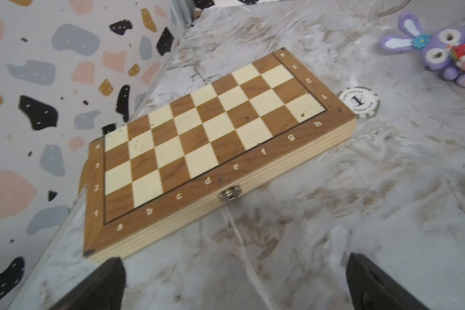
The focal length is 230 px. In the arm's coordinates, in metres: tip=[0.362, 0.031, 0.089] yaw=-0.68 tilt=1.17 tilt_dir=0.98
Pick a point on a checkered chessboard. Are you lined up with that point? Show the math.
Checkered chessboard: at (193, 134)
Spot straight below the gripper: (263, 296)
Offset right in the image ≈ -0.054 m
Offset up in the image ≈ 0.121 m
Image right, in the arm's axes = (cos(yaw), sin(yaw)) = (cos(-0.68), sin(-0.68)) = (0.778, -0.629)
Image up, in the arm's axes = (-sin(yaw), cos(yaw)) = (0.629, 0.778)
Move = offset right · image right + offset up · image up = -0.054 · (0.778, -0.629) + 0.121 · (0.629, 0.778) = (0.034, 0.128) m
Goal = tip + move = (0.362, 0.031) + (0.034, 0.128) = (0.396, 0.159) m
Distance to move = √(0.034² + 0.128²) = 0.132 m
Lined up (within 0.02 m)? 0.132 ≥ 0.02, so no
